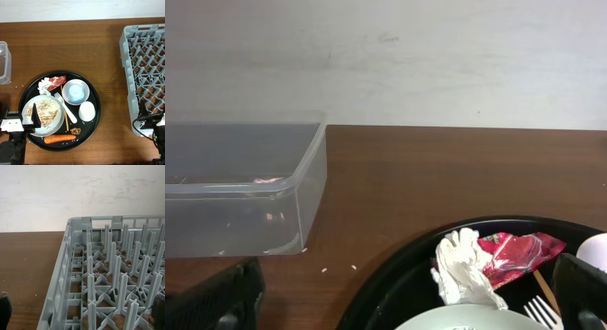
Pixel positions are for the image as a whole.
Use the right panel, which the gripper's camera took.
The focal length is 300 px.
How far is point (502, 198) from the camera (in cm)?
41.5
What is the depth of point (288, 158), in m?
0.43
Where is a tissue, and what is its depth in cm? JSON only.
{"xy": [463, 266], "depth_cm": 27.5}
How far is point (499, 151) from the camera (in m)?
0.53
